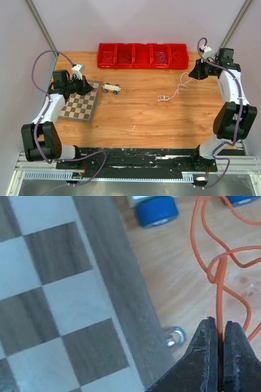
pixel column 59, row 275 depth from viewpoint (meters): 0.26
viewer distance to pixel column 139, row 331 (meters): 0.26
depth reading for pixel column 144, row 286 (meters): 0.27
